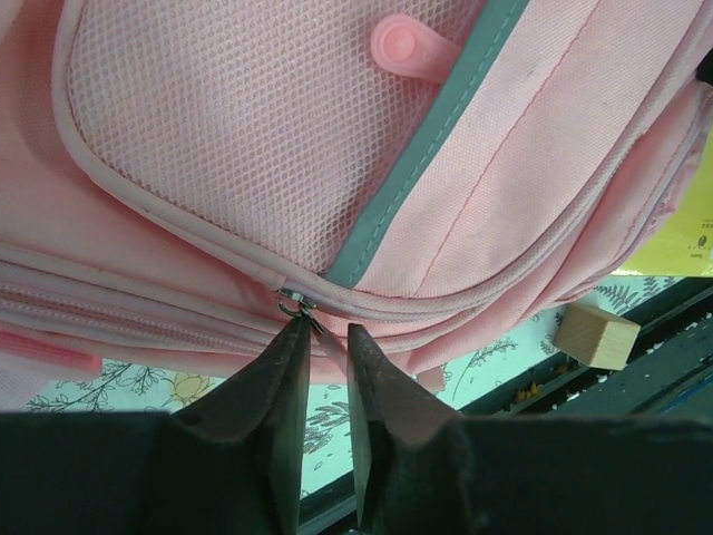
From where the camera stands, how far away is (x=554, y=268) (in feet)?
0.63

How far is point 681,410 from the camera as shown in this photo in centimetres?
38.2

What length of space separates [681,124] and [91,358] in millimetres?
241

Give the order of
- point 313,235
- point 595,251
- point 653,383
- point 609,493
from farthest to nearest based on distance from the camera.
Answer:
point 653,383, point 595,251, point 313,235, point 609,493

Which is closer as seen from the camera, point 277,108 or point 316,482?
point 277,108

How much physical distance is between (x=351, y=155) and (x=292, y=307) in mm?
50

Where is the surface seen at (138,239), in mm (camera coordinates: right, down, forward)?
(-60, -8, 129)

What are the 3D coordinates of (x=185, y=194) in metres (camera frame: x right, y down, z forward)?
(-0.044, -0.019, 0.121)

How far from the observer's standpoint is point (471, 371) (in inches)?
11.37

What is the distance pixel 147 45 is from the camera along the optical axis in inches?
4.24

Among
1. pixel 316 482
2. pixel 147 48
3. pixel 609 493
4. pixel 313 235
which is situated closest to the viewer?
pixel 609 493

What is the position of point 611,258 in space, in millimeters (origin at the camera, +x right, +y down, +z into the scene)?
(106, -4, 205)

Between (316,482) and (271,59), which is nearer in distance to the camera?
(271,59)

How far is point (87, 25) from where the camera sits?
4.16 inches

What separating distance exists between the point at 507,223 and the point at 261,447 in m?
0.11

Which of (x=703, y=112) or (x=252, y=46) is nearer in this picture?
(x=252, y=46)

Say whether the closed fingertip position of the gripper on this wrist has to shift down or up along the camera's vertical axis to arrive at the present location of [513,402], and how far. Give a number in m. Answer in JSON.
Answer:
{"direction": "down", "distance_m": 0.072}

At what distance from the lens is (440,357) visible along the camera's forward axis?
190 millimetres

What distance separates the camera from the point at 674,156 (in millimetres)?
208

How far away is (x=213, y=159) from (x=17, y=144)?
50mm

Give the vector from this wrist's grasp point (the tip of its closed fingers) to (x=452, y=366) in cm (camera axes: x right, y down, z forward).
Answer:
(6.5, 3.7, 13.3)

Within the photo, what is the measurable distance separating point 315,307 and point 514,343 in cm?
19.0

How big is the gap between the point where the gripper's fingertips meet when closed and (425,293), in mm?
33

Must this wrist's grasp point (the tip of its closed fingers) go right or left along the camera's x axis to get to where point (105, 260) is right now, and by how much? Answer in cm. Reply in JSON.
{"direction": "left", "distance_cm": 5.8}

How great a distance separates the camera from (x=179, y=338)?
0.450ft

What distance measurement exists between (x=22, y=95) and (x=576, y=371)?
0.35m

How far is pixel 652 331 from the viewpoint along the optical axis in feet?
1.15
